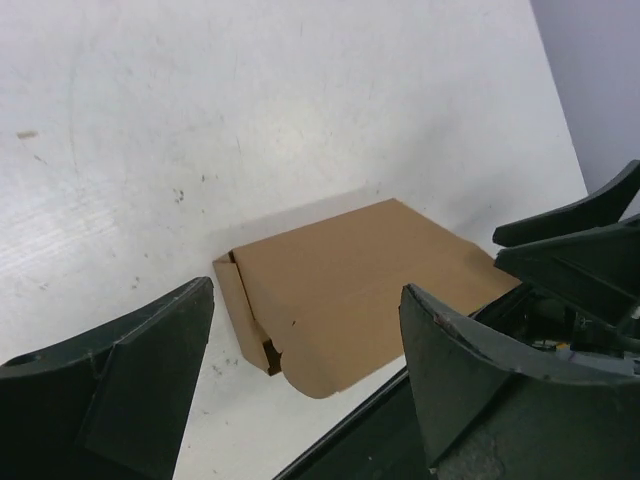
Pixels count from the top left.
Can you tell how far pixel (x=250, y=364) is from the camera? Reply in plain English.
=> It's 352 millimeters away.
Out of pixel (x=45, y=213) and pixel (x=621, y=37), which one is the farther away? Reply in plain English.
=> Farther: pixel (x=621, y=37)
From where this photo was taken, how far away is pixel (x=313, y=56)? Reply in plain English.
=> Approximately 404 millimeters.
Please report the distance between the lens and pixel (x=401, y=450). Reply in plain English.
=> 432 millimeters from the camera.
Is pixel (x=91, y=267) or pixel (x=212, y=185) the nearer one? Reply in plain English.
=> Closer: pixel (x=91, y=267)
